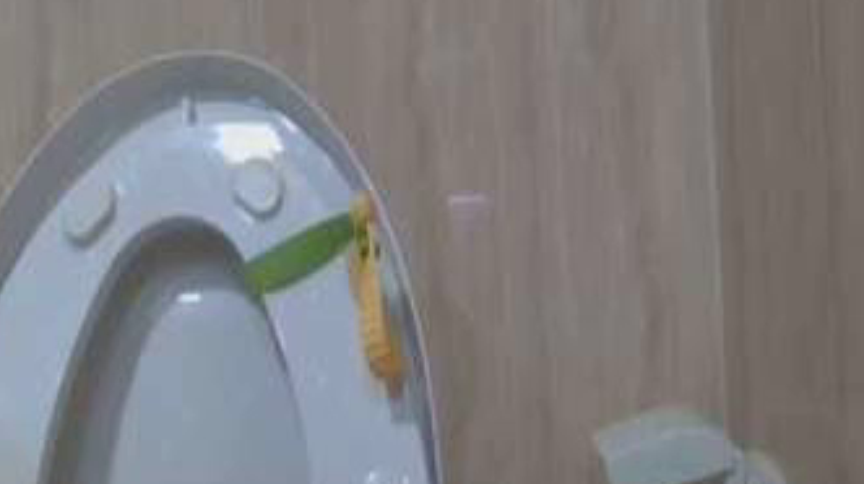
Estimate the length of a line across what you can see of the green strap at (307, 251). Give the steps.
Actual size ~ 8.2 cm
Edges: (249, 285), (353, 225)
Size in the image = sqrt((353 - 249)**2 + (285 - 225)**2) = 120 px
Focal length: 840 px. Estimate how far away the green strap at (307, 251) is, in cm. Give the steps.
Depth = focal length * actual size / size in the image = 840 * 8.2 / 120 = 57.4 cm
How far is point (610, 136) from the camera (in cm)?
88.7
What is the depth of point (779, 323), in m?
0.72
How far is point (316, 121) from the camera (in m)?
0.64
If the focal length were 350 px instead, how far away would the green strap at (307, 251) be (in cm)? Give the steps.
Depth = focal length * actual size / size in the image = 350 * 8.2 / 120 = 23.9 cm
